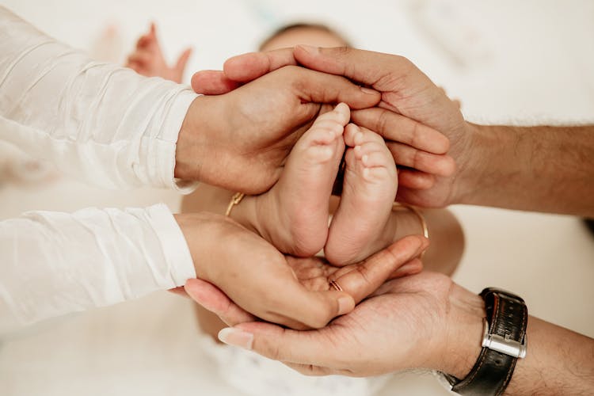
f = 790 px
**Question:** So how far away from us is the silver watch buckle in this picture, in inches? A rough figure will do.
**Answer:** approximately 16 inches

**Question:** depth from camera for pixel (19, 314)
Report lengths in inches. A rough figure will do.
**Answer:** approximately 15 inches

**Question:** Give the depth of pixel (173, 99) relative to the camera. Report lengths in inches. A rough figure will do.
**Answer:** approximately 17 inches

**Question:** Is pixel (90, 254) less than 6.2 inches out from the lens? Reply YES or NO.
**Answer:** NO

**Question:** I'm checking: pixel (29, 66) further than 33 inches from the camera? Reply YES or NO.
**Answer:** NO

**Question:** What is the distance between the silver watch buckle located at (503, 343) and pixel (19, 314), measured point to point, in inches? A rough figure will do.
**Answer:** approximately 9 inches

